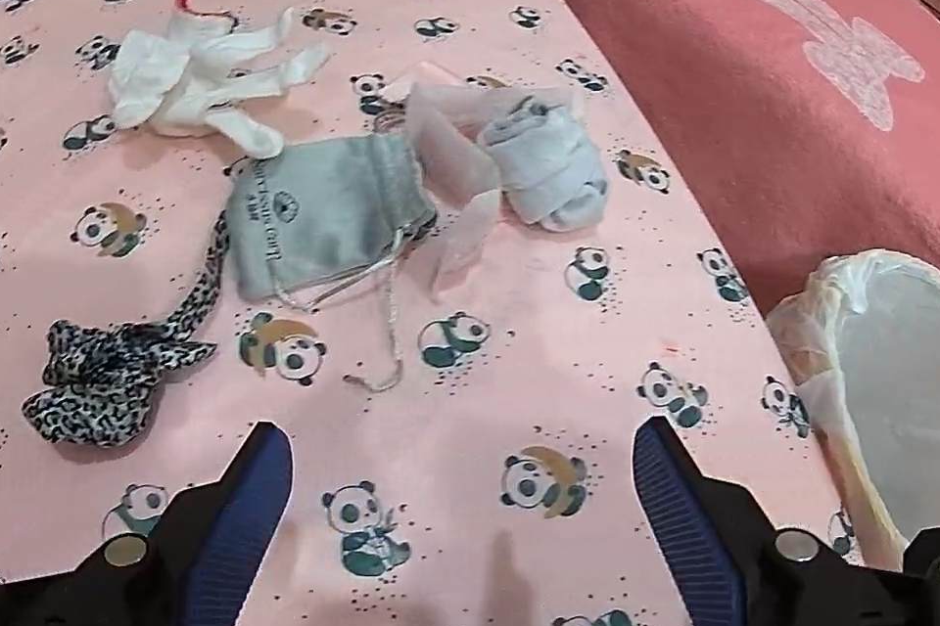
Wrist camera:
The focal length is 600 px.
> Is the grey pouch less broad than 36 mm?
no
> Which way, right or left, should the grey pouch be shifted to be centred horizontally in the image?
right
